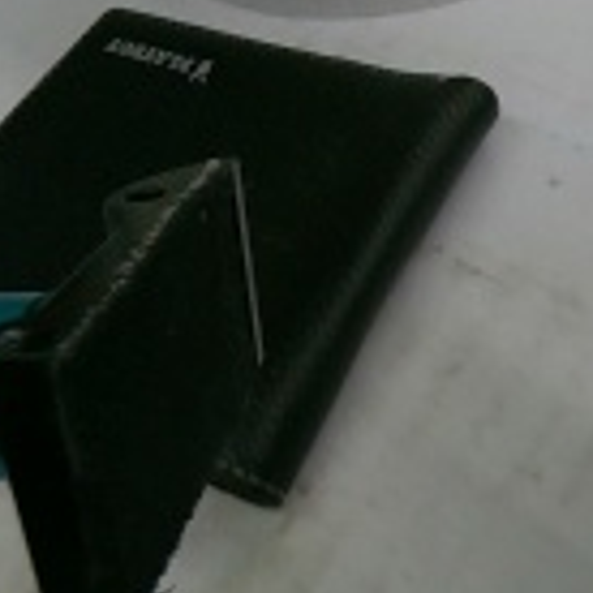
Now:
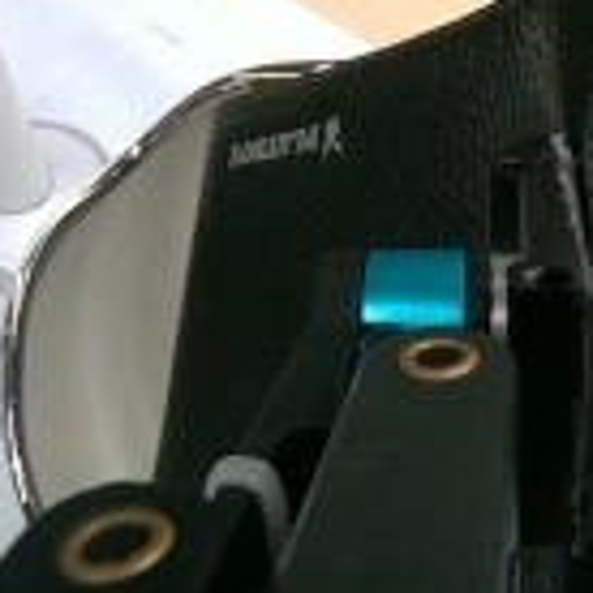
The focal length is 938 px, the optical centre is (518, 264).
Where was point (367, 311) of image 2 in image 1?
on the gripper
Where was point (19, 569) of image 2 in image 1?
on the gripper
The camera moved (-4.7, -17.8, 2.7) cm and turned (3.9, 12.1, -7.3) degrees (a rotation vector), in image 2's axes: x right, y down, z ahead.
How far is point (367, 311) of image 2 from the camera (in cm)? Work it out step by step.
Same point in image 1: it moves with the camera, so can't triangulate
Depth by eye ≈ 8.9 cm
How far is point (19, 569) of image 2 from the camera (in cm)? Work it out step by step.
Same point in image 1: it moves with the camera, so can't triangulate
Depth by eye ≈ 5.5 cm
